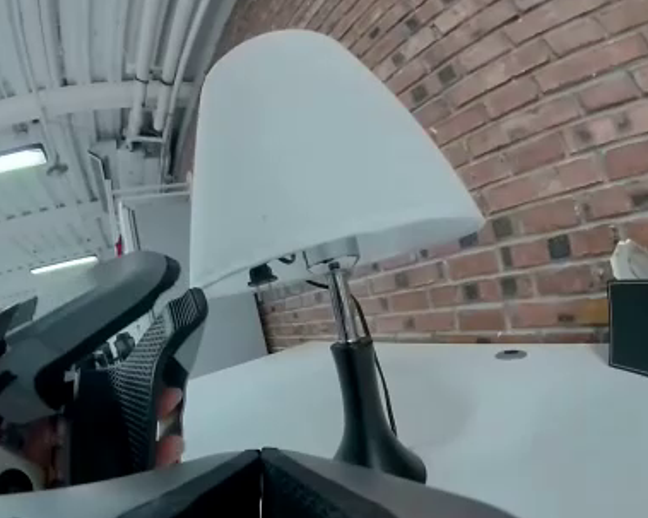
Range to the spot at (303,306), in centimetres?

About 104.0 cm

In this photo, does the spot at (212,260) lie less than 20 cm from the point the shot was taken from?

Yes

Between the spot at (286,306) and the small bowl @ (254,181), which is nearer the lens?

Not in this picture

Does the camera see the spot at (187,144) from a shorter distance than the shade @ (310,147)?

No

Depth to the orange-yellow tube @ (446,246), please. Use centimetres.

Can't see any orange-yellow tube

